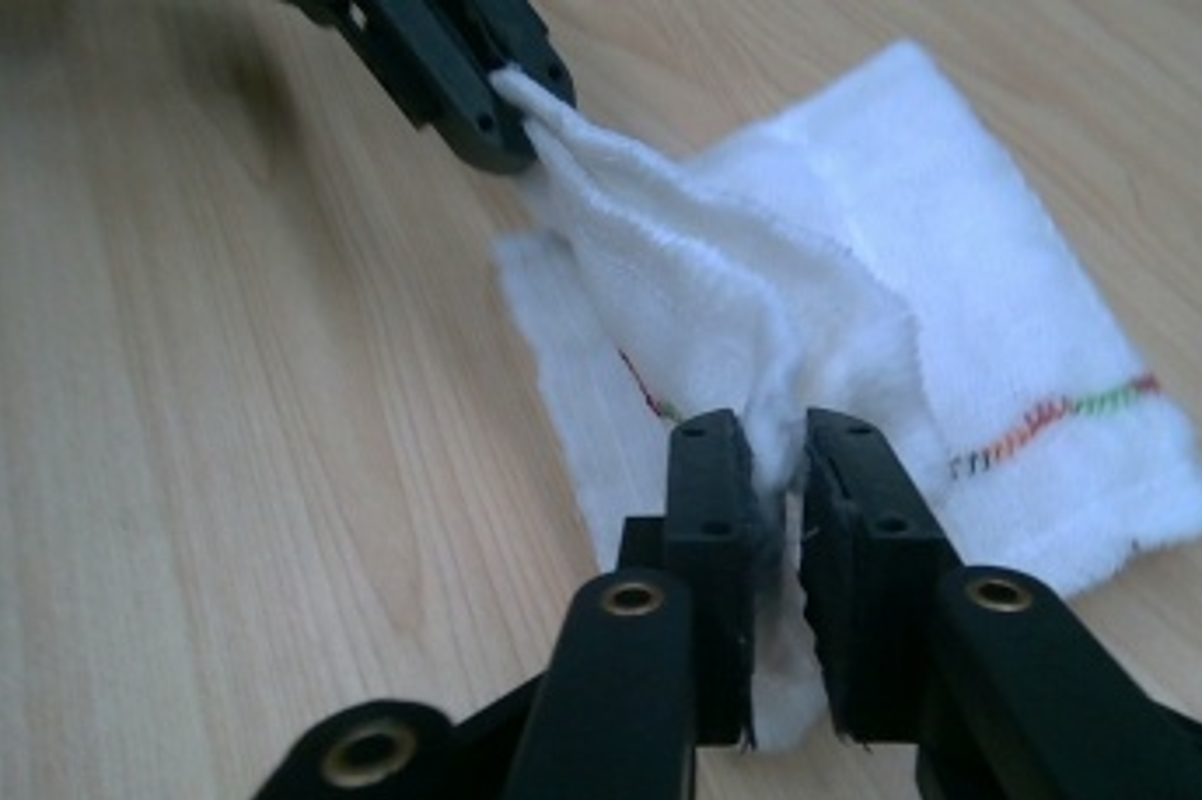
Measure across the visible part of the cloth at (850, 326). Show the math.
Actual size ≈ 12.7 cm
Endpoints: (535, 349), (1107, 309)
Size in the image = √((1107 - 535)² + (349 - 309)²) = 573 px
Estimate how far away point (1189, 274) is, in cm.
21.2
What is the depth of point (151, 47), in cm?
24.4
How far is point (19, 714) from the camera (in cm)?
13.8
